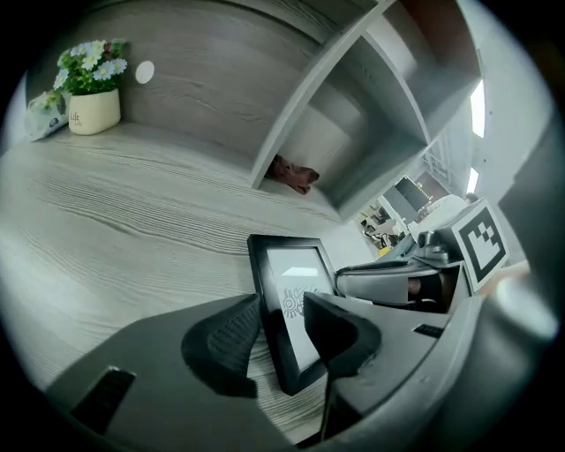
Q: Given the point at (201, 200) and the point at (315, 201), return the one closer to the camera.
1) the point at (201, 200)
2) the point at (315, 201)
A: 1
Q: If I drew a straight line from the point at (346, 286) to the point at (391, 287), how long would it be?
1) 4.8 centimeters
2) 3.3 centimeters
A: 1
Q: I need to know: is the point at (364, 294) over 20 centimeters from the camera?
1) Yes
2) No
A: 2
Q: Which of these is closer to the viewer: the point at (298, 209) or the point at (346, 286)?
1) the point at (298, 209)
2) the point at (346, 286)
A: 2
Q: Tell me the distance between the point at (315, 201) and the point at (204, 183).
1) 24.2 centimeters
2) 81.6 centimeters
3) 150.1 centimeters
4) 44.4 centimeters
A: 1
